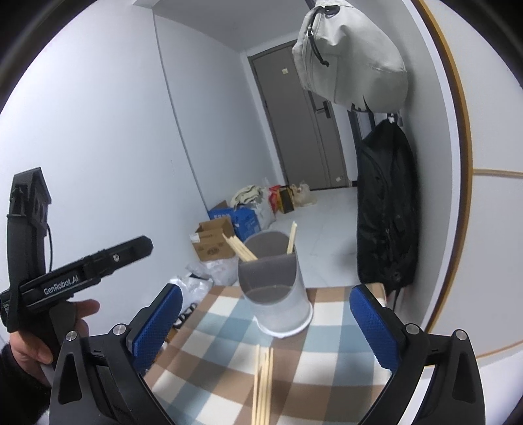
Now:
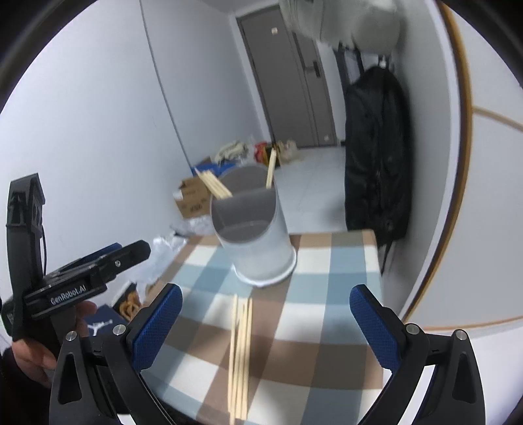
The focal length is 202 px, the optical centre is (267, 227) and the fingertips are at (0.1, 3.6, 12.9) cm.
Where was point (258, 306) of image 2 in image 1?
[278, 355]
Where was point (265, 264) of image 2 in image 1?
[285, 319]
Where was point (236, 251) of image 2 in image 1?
[260, 309]
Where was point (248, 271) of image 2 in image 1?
[270, 325]
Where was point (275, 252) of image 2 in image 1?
[294, 309]
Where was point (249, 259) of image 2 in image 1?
[271, 316]
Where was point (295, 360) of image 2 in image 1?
[310, 399]
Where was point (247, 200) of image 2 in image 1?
[271, 265]
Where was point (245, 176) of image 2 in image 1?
[268, 241]
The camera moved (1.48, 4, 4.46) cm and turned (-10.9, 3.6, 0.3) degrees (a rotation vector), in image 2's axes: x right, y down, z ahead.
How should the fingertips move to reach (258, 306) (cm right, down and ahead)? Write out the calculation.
Same point in image 1: (278, 355)
Lens distortion: too large to triangulate
Depth by eye ≈ 30.6 cm
Right of the camera ≈ -1.5 cm
Down from the camera ≈ 12.6 cm
Offset = (right, down, depth) − fingertips = (-1.5, 12.6, 30.6) − (0.1, 3.6, 12.9) = (-1.6, 9.0, 17.7) cm
Would closing now pinch that exact spot? no
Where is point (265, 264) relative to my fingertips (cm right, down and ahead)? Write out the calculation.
Same point in image 1: (285, 319)
Lens distortion: too large to triangulate
Depth by eye ≈ 30.7 cm
Right of the camera = (x − centre x) × depth ÷ focal length = (265 − 267) × 30.7 ÷ 202 = -0.3 cm
Down from the camera = (y − centre y) × depth ÷ focal length = (264 − 227) × 30.7 ÷ 202 = 5.6 cm
Offset = (right, down, depth) − fingertips = (-0.3, 5.6, 30.7) − (0.1, 3.6, 12.9) = (-0.4, 2.0, 17.8) cm
Would closing now pinch that exact spot? no
